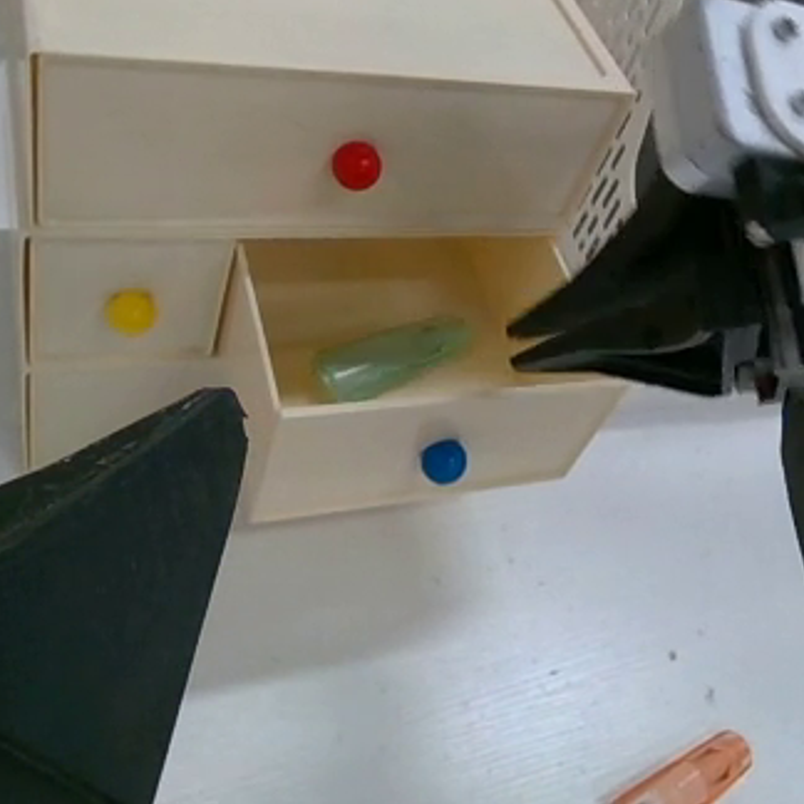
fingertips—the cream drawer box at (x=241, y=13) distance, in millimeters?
252mm

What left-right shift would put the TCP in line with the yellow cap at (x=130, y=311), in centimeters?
left 15.9cm

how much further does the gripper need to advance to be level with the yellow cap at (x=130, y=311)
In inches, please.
6.3in

